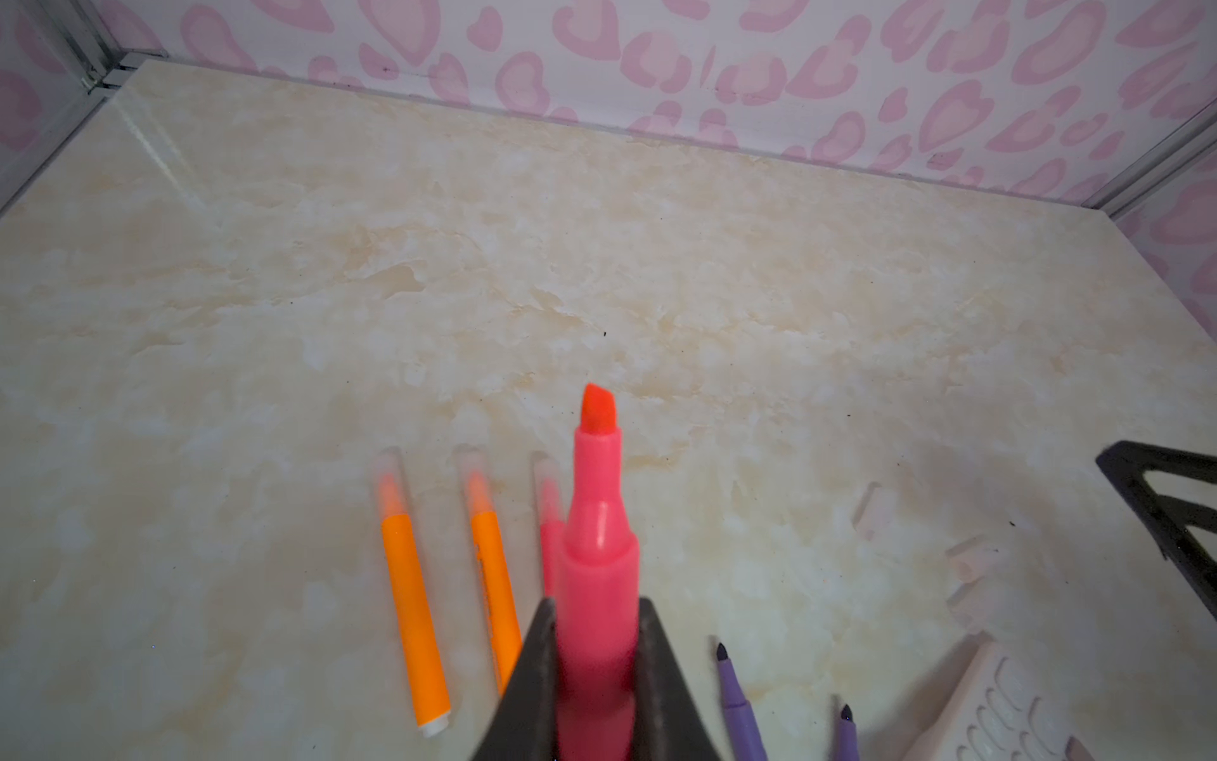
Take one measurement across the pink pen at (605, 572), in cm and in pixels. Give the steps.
Actual span ≈ 1.4 cm
Edges: (559, 572), (638, 573)
Apparent span = √((638 - 559)² + (573 - 572)²) = 79 px
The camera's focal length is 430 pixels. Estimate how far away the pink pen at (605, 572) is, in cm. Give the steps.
Depth = focal length · actual span / apparent span = 430 · 1.4 / 79 = 7.6 cm
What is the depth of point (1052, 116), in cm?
49.9
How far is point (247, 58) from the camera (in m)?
0.432
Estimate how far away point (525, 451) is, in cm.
27.7
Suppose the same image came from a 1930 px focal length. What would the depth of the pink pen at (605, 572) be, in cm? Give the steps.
Depth = focal length · actual span / apparent span = 1930 · 1.4 / 79 = 34.2 cm
